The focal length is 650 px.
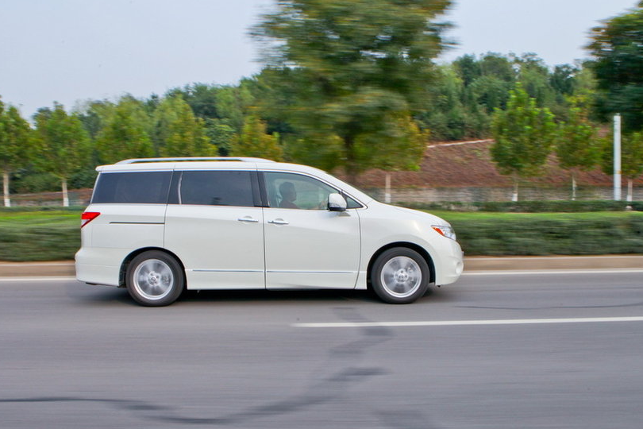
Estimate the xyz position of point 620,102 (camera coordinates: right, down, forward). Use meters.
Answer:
(7.08, -2.64, 15.41)

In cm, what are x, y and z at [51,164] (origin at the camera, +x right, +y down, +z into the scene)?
(-1857, -347, 4444)

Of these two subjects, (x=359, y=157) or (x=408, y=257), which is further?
(x=359, y=157)

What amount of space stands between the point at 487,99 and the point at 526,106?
116 ft

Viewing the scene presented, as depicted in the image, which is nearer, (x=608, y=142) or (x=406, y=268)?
(x=406, y=268)

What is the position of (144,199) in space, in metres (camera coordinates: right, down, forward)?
(-2.29, -0.19, 8.30)

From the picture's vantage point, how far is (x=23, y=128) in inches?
1689

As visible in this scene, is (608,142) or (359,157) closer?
(359,157)

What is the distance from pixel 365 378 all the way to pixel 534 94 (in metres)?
74.8

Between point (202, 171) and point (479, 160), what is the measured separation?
52.5 m

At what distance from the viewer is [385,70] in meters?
12.5

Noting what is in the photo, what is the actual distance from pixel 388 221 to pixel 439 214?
5.73 meters

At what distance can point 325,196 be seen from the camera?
8275mm

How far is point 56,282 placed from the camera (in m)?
10.2

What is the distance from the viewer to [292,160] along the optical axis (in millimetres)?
14925

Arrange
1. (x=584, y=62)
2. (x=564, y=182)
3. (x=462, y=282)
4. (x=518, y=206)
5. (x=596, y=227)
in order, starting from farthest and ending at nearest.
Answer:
(x=564, y=182) → (x=518, y=206) → (x=584, y=62) → (x=596, y=227) → (x=462, y=282)

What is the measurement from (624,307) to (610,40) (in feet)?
32.3

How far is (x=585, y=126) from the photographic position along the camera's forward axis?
38801 millimetres

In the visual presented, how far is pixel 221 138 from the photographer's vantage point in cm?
6196

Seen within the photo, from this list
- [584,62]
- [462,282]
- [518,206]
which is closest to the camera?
[462,282]

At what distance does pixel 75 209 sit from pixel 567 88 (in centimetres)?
6677

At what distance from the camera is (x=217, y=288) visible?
8101 millimetres

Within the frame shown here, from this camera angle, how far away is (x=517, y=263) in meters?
11.3
